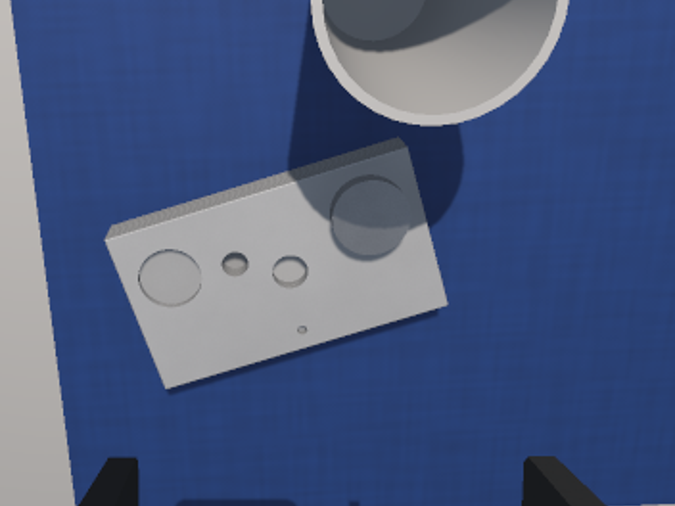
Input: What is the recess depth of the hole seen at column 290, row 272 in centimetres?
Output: 0.7 centimeters.
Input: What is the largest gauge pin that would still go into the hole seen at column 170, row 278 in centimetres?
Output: 2.6 centimeters.
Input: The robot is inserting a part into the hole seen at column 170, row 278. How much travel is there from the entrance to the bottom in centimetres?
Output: 0.4 centimeters.
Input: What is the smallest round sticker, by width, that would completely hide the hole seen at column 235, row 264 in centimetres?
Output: 1.1 centimeters.
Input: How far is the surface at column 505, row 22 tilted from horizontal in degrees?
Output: 84°.
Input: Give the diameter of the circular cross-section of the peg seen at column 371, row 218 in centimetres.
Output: 3.2 centimeters.
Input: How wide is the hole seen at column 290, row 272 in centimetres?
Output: 1.5 centimeters.
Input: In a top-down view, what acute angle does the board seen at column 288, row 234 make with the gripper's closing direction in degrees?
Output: 17°.
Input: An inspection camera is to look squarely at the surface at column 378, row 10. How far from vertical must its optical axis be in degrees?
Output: 0°.
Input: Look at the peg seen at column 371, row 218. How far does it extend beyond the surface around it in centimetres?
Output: 0.8 centimeters.
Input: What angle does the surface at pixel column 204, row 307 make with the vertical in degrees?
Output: 89°.
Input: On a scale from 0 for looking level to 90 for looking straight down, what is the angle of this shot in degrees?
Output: 66°.
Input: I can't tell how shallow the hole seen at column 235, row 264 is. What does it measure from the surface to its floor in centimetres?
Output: 0.9 centimeters.
